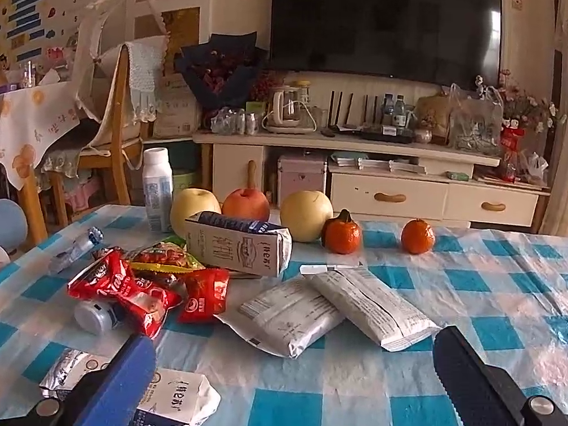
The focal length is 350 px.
Query: Which way in the image should the packet near 356,291 be dragged so it ends up nearer the red snack wrapper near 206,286, left or right?
[A] right
[B] left
Result: B
Query: Suppose a gust pushed the red snack wrapper rightward in the camera's view. Would that bring it nearer to the packet near 356,291 side to side?
[A] yes
[B] no
Result: A
